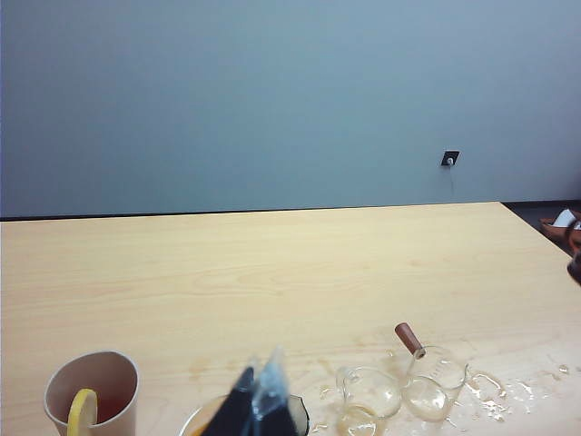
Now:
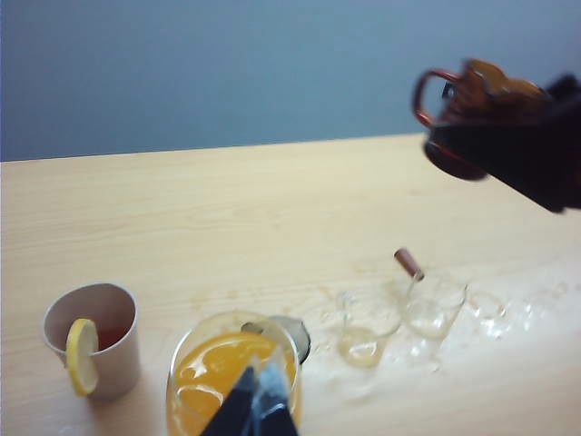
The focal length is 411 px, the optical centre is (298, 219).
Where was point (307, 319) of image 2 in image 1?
[306, 394]
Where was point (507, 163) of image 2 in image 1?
moved
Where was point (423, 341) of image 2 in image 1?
[423, 423]
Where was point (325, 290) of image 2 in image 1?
[325, 363]
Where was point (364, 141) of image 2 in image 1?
[366, 211]
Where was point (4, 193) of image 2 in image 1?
[16, 251]
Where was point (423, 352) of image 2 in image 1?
[423, 435]
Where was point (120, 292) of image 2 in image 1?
[122, 361]
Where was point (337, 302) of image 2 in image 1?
[337, 378]
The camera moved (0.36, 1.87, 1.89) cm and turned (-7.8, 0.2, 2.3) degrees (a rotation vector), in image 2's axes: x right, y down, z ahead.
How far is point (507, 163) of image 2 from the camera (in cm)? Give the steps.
In image 1: it moved, so can't triangulate
Depth ~ 23.8 cm
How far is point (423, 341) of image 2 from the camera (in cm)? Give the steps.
In image 1: (423, 423)
Lens distortion: small
Without the rotation = (423, 423) rotated by (7.8, -0.2, -2.3) degrees = (421, 352)
Disparity in y = 352 - 341 = 11 px
Pixels from centre = 352 - 219 = 133 px
Depth = (focal length * move down - pixels from centre * move ahead) / disparity = (411 * 1.87 - 133 * 1.89) / 11 = (768.57 - 251.37) / 11 = 517.2 / 11 = 47.0 cm
